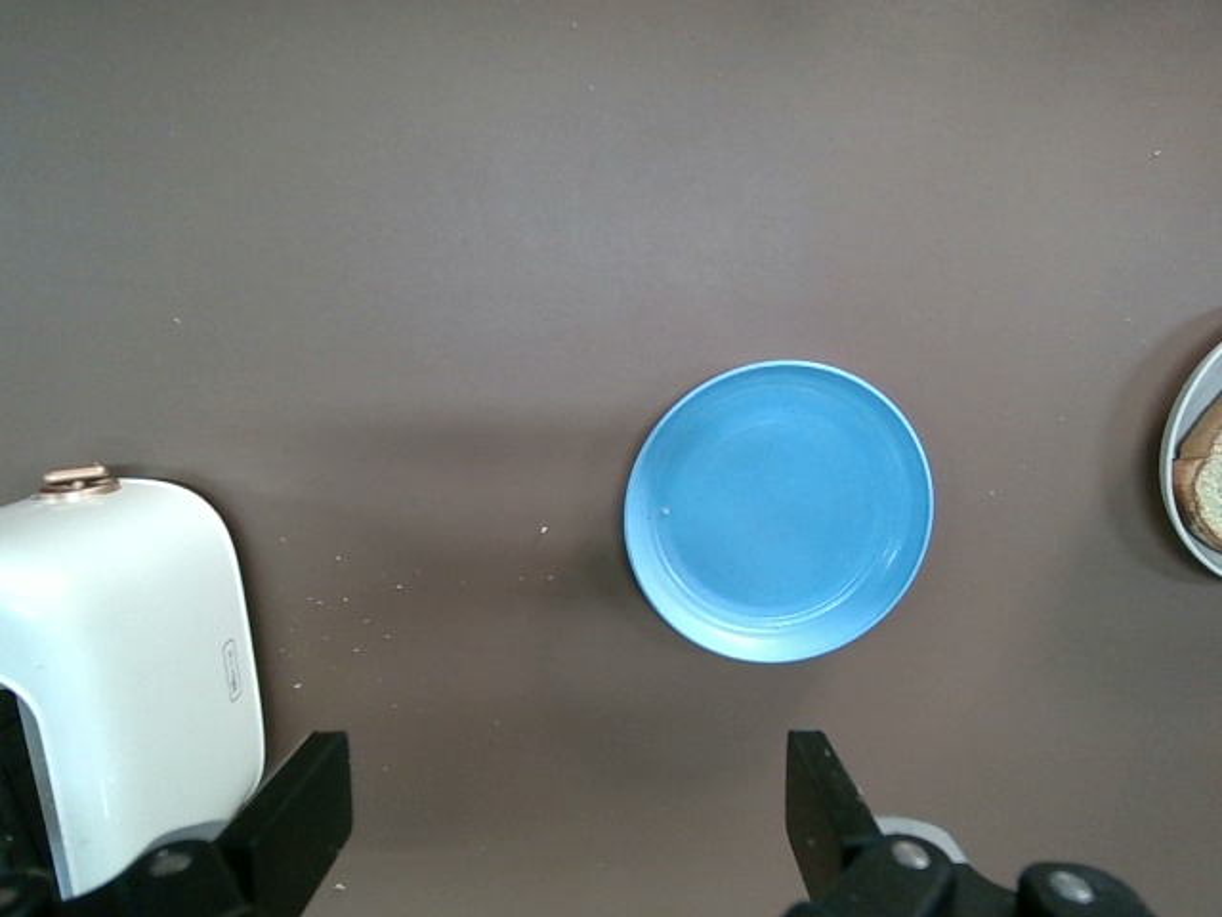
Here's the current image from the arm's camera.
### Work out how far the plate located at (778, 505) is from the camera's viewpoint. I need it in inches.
19.2 inches.

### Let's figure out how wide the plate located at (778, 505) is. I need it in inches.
7.8 inches.

